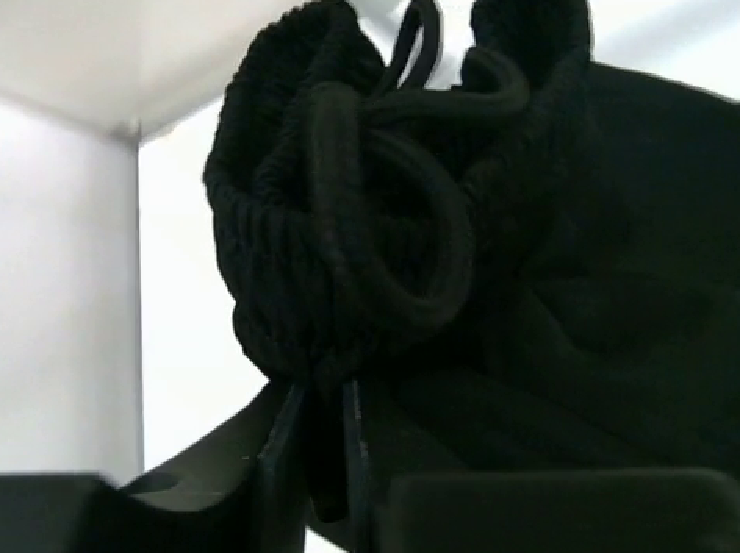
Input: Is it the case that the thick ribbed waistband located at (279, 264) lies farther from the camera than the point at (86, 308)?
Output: No
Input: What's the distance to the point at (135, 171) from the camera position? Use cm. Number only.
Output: 75.4
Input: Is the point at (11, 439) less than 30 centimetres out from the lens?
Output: No
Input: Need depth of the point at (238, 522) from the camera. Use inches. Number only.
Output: 2.4
